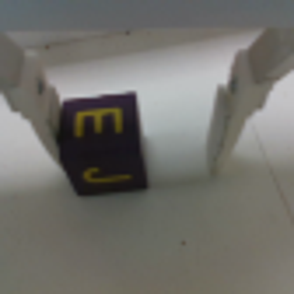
Operator: open gripper how much for the purple block at 99,138? I need it in mm.
Robot: 30 mm
